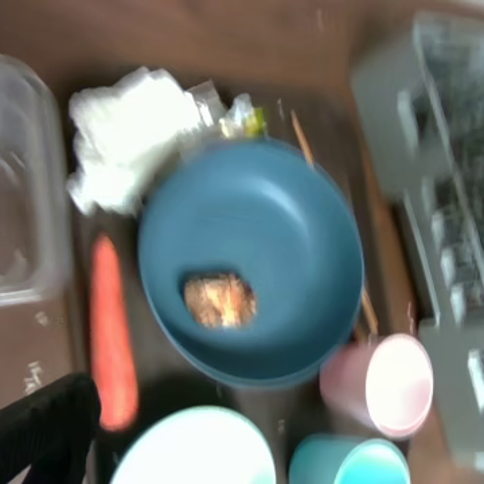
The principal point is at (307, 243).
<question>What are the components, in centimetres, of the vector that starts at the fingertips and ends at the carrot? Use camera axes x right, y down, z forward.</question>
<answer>(-13.2, 6.0, 20.3)</answer>
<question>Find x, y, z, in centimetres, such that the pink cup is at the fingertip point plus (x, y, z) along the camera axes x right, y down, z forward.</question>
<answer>(5.8, 7.5, 26.2)</answer>
